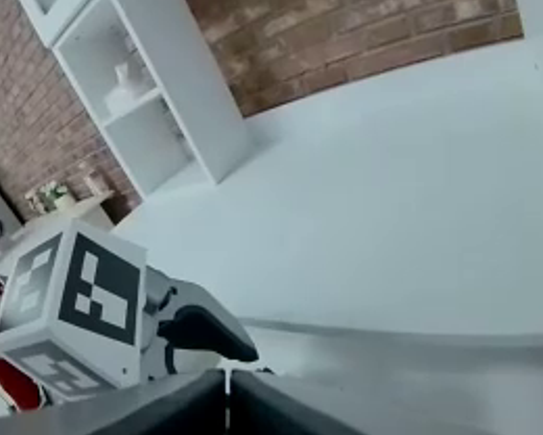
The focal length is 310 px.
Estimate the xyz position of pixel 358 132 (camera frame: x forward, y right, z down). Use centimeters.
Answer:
(65.0, 18.4, -17.6)

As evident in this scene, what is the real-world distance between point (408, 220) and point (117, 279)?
12.84 inches

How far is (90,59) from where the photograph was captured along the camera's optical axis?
0.73 metres

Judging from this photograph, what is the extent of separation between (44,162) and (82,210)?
52.4 centimetres

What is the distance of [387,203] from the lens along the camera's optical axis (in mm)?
413

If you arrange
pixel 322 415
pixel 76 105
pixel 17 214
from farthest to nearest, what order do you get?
pixel 17 214
pixel 76 105
pixel 322 415

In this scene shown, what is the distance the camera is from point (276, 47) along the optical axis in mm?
789

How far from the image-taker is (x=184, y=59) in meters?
0.68

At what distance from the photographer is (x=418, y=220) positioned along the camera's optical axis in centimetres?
36.1

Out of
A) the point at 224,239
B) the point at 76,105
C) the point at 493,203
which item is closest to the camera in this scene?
the point at 493,203

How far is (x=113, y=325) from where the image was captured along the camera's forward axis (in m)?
0.14

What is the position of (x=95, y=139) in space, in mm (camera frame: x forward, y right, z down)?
(1260, -789, -357)

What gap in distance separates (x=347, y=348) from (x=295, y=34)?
2.412 feet

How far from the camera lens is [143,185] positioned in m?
0.87

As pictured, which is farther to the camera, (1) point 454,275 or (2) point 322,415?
(1) point 454,275

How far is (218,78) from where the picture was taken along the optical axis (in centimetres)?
77.8

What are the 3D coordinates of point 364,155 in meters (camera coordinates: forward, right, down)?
(0.557, 0.167, -0.109)

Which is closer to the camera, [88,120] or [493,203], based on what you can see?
[493,203]

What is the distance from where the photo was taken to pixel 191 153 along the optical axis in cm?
102.2

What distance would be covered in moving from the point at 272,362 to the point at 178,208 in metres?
0.43

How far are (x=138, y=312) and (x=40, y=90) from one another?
5.228 feet

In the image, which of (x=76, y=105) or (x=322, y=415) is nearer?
(x=322, y=415)

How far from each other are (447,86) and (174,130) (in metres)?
0.79
